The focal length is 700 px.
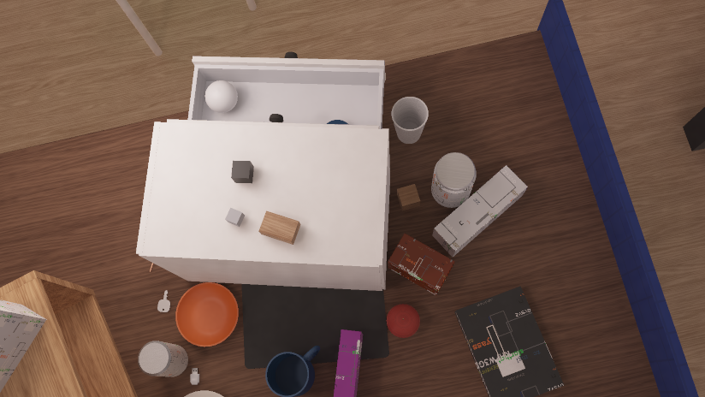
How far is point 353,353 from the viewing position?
135.4cm

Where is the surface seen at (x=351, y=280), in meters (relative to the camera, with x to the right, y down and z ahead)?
(-0.003, 0.156, 1.340)

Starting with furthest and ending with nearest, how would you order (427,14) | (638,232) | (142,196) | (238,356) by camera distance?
(427,14) > (142,196) > (238,356) > (638,232)

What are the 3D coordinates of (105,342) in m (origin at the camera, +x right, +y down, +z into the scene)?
(-0.517, 0.302, 1.458)

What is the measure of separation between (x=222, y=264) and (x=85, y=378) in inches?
17.71

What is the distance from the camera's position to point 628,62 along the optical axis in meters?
2.401

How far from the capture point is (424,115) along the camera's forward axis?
1.471 m

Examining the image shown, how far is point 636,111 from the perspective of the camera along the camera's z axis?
7.719 feet

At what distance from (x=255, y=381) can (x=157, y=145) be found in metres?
0.525

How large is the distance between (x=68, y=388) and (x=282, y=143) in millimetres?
561

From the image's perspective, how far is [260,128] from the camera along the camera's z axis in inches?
49.43

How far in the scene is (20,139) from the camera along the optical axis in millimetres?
2466

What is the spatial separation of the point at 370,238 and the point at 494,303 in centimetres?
37.3

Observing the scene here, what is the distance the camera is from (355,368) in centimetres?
134.7

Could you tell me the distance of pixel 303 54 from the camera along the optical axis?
8.153 feet

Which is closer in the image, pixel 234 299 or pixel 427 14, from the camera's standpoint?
pixel 234 299

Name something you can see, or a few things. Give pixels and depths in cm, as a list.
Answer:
- block (242, 171): 120.3 cm
- cube (234, 216): 119.2 cm
- box (479, 210): 142.6 cm
- cup (409, 118): 154.1 cm

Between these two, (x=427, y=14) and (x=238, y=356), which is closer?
(x=238, y=356)
